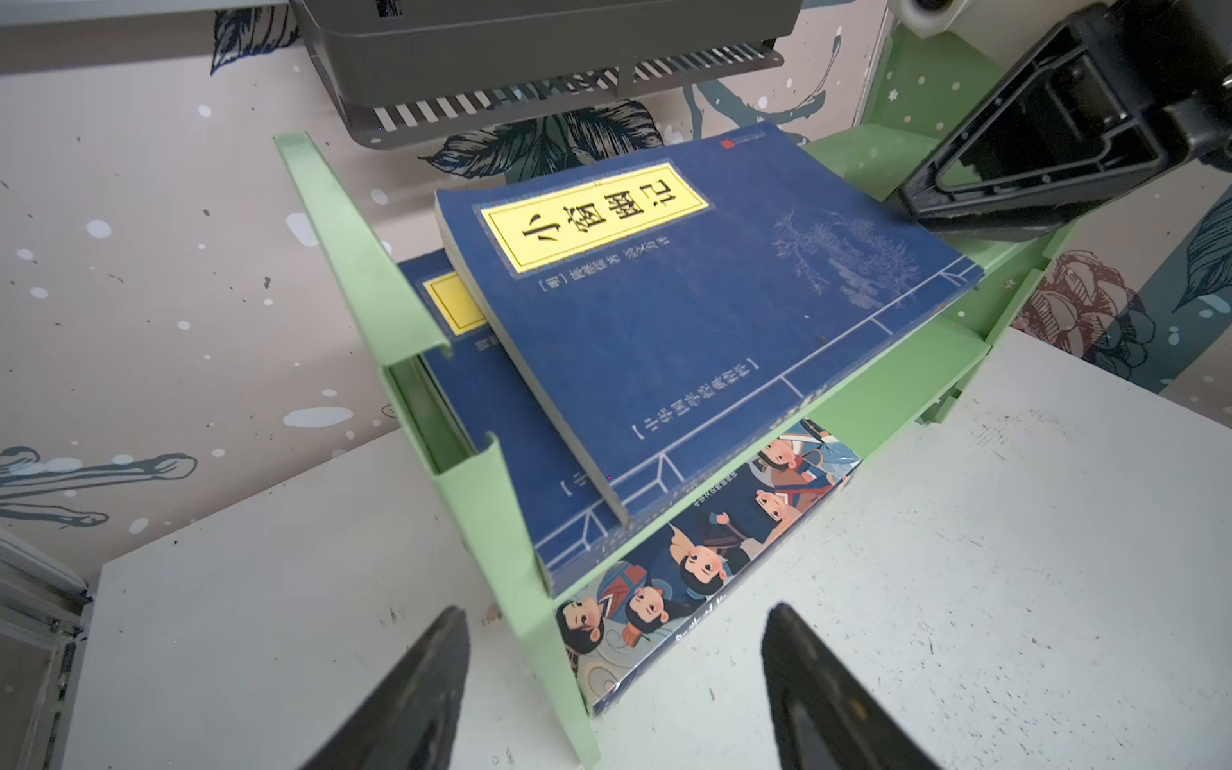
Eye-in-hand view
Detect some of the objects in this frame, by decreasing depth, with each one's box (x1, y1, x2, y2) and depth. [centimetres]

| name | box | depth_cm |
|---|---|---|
| green metal shelf | [275, 30, 1068, 767] | 40.3 |
| dark gray plastic basket | [291, 0, 800, 150] | 25.4 |

